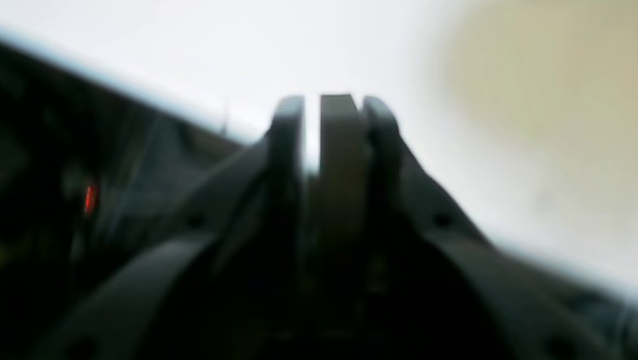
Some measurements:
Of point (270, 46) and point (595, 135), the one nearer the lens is point (595, 135).
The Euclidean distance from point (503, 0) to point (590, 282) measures 8cm.
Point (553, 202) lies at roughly 14cm from the camera.
